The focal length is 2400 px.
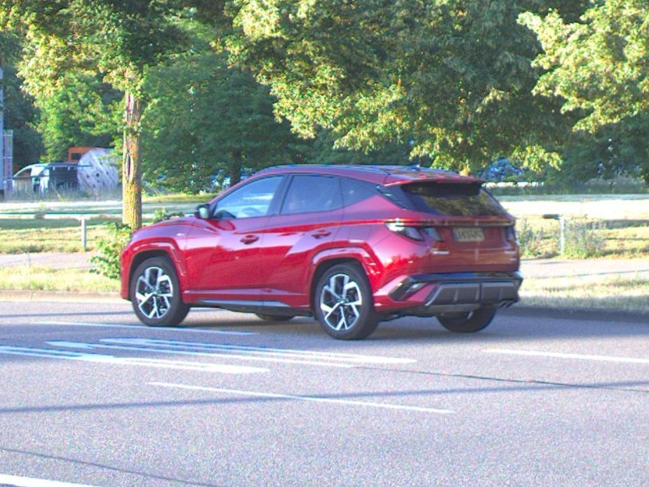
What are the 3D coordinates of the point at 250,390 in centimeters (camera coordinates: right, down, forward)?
(-52, 104, 1716)

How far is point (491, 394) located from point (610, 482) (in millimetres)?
4851

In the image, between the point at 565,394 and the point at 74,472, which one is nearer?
the point at 74,472

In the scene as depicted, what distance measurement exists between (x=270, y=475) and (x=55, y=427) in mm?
2718

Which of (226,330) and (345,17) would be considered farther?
(345,17)

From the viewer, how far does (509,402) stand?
16.3 m

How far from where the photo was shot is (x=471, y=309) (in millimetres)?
22176

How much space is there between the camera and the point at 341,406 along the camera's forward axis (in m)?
15.9

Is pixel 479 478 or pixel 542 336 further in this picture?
pixel 542 336

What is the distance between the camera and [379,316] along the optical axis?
22.4 metres

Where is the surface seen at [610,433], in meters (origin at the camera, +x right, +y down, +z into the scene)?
(1.71, 1.13, 14.40)

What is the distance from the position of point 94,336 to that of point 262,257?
185cm

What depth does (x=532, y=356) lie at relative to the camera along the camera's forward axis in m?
20.7

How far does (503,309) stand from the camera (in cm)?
2237

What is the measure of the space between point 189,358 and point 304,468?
25.6 ft

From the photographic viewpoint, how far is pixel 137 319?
25321mm

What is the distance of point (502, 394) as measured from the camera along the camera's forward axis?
17129 mm

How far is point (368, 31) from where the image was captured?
114ft

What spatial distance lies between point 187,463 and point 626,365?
765 cm

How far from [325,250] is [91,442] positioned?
941 cm

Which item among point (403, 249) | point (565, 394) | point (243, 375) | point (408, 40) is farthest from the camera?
point (408, 40)

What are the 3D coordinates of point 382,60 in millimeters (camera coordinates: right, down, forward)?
(805, -2525, 33421)

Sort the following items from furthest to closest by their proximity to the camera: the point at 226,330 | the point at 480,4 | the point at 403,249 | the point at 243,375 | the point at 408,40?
1. the point at 480,4
2. the point at 408,40
3. the point at 226,330
4. the point at 403,249
5. the point at 243,375
